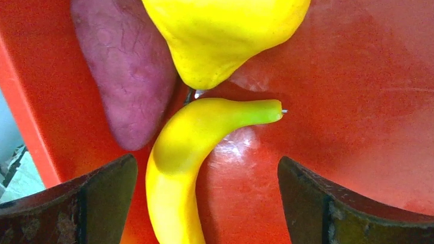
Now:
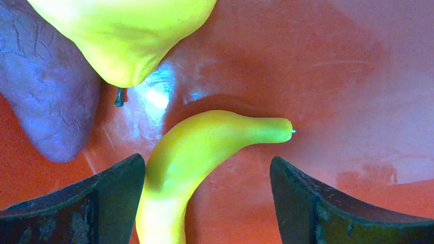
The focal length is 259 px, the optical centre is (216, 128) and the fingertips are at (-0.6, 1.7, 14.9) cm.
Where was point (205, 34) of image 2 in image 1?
[280, 49]
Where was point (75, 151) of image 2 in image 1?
[143, 142]
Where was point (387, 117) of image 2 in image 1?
out of view
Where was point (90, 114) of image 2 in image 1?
[163, 110]
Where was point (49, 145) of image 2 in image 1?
[124, 133]
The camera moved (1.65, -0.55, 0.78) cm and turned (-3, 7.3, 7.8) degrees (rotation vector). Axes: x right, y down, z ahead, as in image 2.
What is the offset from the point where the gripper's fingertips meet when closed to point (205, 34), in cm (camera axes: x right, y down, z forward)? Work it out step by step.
Same point in image 1: (280, 49)
Lens distortion: small
Corrected for the turn = (280, 49) rotated by (3, -7.3, -7.8) degrees = (235, 30)
Parallax in x = 235 - 205 = 30 px
Pixels from centre = 235 - 216 = 19 px
Depth = (focal length * move right - pixels from centre * move ahead) / parallax = (259 * 1.65 - 19 * 0.78) / 30 = (427.35 - 14.82) / 30 = 412.53 / 30 = 13.8 cm
Right of the camera = (x - centre x) * depth / focal length = (205 - 216) * 13.8 / 259 = -0.6 cm
Down from the camera = (y - centre y) * depth / focal length = (34 - 128) * 13.8 / 259 = -5.0 cm
Offset = (right, down, depth) - fingertips = (-0.6, -5.0, 13.8) - (-0.6, 1.7, 14.9) = (0.0, -6.7, -1.1) cm
If I closed now, would that point be between the fingertips? no
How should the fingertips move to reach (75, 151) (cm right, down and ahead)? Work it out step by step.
Same point in image 1: (143, 142)
Lens distortion: small
Corrected for the turn = (143, 142) rotated by (3, -7.3, -7.8) degrees = (108, 141)
Parallax in x = 108 - 75 = 33 px
Pixels from centre = 108 - 216 = -108 px
Depth = (focal length * move right - pixels from centre * move ahead) / parallax = (259 * 1.65 - (-108) * 0.78) / 33 = (427.35 - (-84.24)) / 33 = 511.59 / 33 = 15.5 cm
Right of the camera = (x - centre x) * depth / focal length = (75 - 216) * 15.5 / 259 = -8.4 cm
Down from the camera = (y - centre y) * depth / focal length = (151 - 128) * 15.5 / 259 = 1.4 cm
Offset = (right, down, depth) - fingertips = (-8.4, 1.4, 15.5) - (-0.6, 1.7, 14.9) = (-7.8, -0.3, 0.6) cm
If I closed now, would that point be between the fingertips? no
